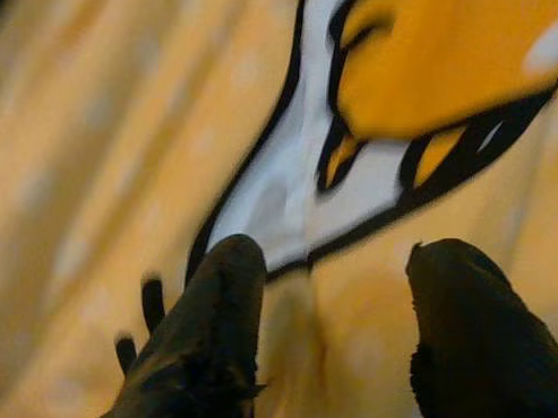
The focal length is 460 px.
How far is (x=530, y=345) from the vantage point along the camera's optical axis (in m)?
0.064

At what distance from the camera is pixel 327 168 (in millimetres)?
140

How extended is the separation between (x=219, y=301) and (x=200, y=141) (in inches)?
3.25

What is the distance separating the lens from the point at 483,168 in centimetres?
12.1

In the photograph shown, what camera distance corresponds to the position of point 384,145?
13.5cm

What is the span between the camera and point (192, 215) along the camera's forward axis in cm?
14.2

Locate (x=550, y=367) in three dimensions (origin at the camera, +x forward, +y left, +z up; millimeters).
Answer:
(61, -38, -22)

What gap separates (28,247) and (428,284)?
0.115 m

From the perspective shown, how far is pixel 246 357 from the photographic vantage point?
69 millimetres

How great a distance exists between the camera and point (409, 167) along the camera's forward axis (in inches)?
5.12

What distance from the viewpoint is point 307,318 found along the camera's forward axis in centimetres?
12.8

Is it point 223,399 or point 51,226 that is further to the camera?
point 51,226

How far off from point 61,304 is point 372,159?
9.7 centimetres

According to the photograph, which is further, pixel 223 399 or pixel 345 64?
pixel 345 64

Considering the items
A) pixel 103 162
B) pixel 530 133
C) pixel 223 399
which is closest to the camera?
pixel 223 399

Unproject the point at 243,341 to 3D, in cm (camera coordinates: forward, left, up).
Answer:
(7.1, 0.5, -2.1)

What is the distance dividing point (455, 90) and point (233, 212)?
0.245 ft

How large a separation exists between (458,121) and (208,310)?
9.2 centimetres

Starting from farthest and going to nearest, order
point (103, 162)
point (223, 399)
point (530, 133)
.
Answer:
point (103, 162), point (530, 133), point (223, 399)

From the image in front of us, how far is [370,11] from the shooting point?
15.2 centimetres

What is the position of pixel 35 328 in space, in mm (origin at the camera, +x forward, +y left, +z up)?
(128, 67, -33)

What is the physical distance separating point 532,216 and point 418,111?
0.044 meters

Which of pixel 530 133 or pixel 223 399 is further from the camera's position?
pixel 530 133
